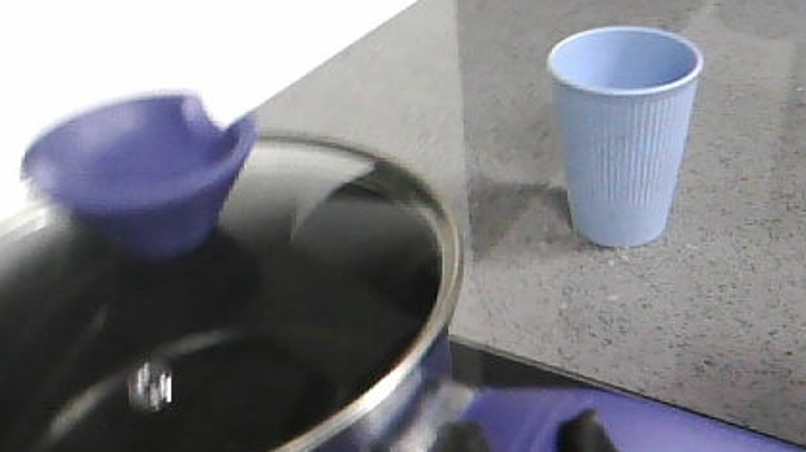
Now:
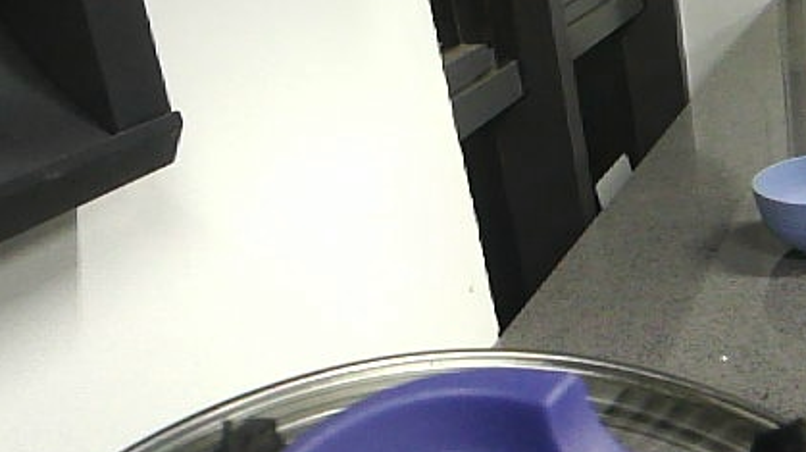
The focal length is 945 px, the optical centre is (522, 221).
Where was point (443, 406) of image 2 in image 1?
moved
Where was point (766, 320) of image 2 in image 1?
out of view
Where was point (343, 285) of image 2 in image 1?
out of view
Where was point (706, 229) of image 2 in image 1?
out of view
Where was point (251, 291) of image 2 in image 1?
out of view
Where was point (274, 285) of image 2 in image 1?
out of view
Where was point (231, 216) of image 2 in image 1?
out of view
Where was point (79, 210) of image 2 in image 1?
out of view
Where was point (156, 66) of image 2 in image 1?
out of view
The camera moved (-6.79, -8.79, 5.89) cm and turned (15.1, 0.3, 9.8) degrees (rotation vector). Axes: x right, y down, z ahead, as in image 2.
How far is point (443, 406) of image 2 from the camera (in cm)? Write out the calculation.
In image 1: it moved, so can't triangulate
Depth ≈ 9.9 cm
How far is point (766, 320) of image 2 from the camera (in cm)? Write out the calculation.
In image 1: out of view, so can't triangulate
Depth ≈ 83.7 cm
